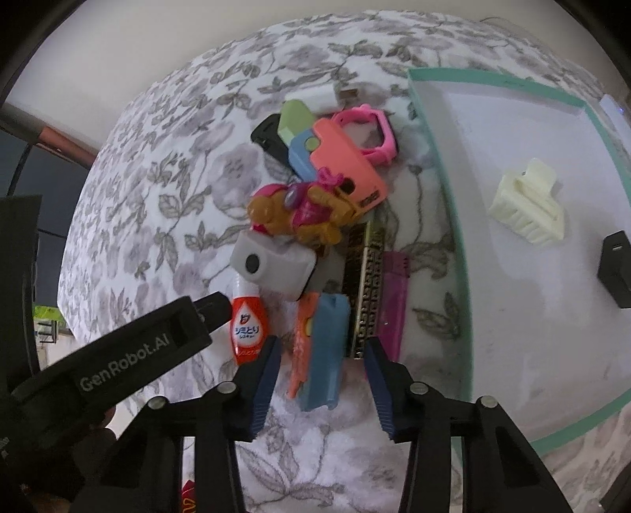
1. What's nearer the camera in this picture, the tray located at (462, 253) or the floral blanket located at (158, 205)?
the tray
2. Compute the depth of the spot at (161, 241) in camera coordinates.
22.3 cm
3. Does the camera see the spot at (461, 122) at a greater distance than the spot at (159, 110)? Return a boolean.
false
4. How far apart, point to point, are the spot at (161, 241) and the spot at (220, 198)?
8.9 cm
